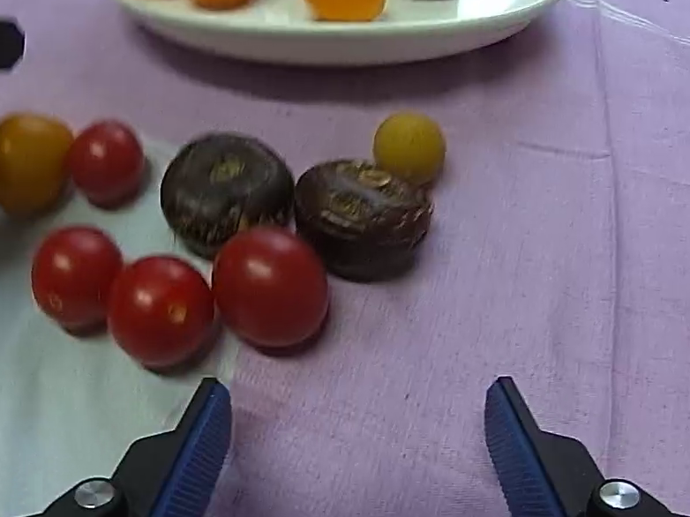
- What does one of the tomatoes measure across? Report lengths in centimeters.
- ~3.0cm
